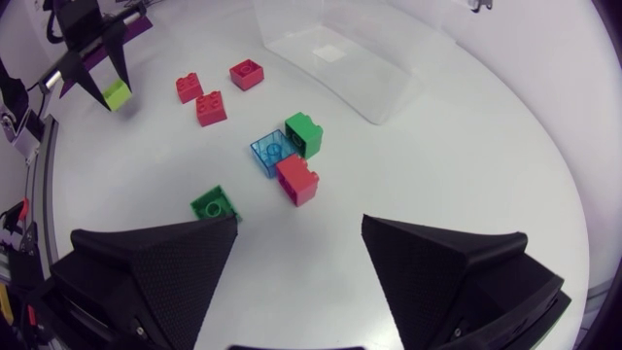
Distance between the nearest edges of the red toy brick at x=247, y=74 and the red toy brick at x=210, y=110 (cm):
2.7
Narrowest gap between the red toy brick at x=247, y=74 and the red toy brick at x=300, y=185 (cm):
12.5
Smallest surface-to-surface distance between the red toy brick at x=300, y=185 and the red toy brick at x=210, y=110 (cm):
9.8
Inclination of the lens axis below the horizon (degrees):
63
